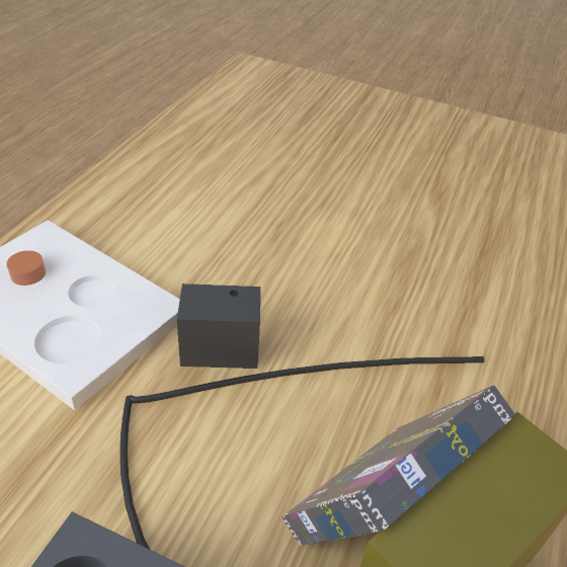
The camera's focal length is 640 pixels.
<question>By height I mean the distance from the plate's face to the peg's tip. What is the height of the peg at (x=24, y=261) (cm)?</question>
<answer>1.4</answer>
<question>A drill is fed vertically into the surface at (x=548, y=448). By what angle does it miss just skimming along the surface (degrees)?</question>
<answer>90</answer>
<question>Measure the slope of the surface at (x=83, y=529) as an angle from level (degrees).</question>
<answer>0</answer>
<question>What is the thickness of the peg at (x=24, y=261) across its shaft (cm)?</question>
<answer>2.9</answer>
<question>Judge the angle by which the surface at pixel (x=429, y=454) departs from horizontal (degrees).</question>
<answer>26</answer>
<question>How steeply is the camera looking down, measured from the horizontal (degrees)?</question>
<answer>43</answer>
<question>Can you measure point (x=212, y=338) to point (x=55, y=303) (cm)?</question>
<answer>14.3</answer>
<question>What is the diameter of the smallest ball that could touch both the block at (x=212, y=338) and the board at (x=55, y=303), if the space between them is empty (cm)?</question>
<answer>0.8</answer>
